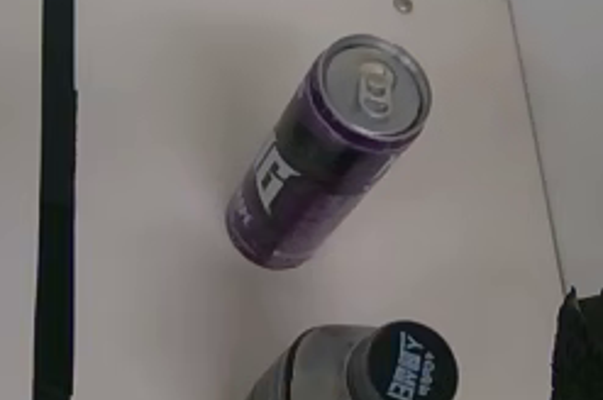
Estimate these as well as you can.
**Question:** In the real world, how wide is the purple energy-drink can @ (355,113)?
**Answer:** 5.2 cm

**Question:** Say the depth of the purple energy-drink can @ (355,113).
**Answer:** 41.8 cm

